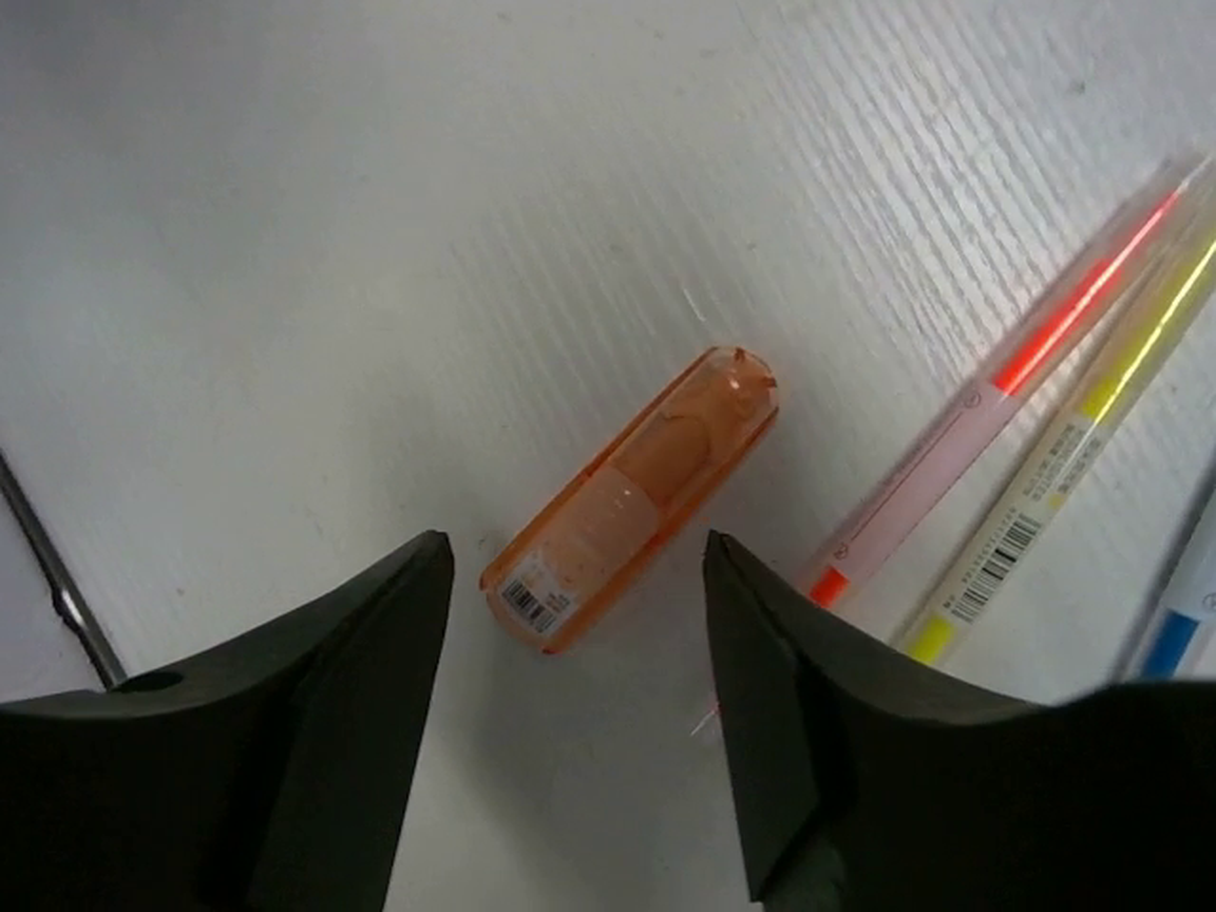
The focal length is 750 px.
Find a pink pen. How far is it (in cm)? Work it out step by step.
Position in the image: (1121, 255)
Edge pixels: (988, 362), (1029, 398)
Apparent span = sqrt((1029 - 988)^2 + (398 - 362)^2) = 55 px
True span: about 1.1 cm
Distance = focal length * true span / apparent span = 750 * 1.1 / 55 = 15.0 cm
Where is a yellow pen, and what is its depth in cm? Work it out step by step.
Position in the image: (1171, 295)
Edge pixels: (1055, 418), (1101, 449)
Apparent span = sqrt((1101 - 1055)^2 + (449 - 418)^2) = 55 px
True span: about 1.0 cm
Distance = focal length * true span / apparent span = 750 * 1.0 / 55 = 13.6 cm
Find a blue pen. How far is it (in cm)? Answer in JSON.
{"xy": [1175, 635], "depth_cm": 14.4}
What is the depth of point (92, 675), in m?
0.230
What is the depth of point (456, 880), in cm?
20.9
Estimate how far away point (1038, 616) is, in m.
0.155
